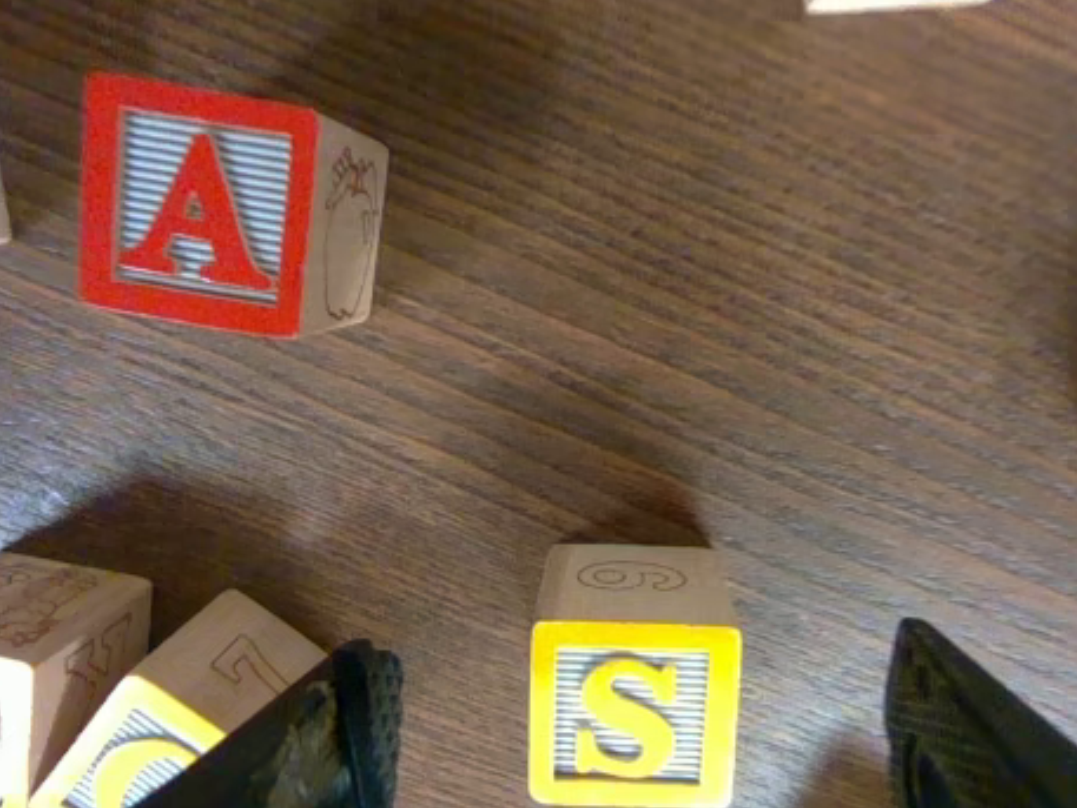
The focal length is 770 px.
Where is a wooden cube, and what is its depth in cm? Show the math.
Position in the image: (632, 634)
Edges: (531, 673), (738, 680)
Size in the image = √((738 - 531)² + (680 - 673)²) = 207 px
True size ≈ 3.1 cm
Depth = focal length · true size / size in the image = 770 · 3.1 / 207 = 11.5 cm
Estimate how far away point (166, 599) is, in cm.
14.5
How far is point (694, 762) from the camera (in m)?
0.115
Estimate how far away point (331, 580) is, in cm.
14.4
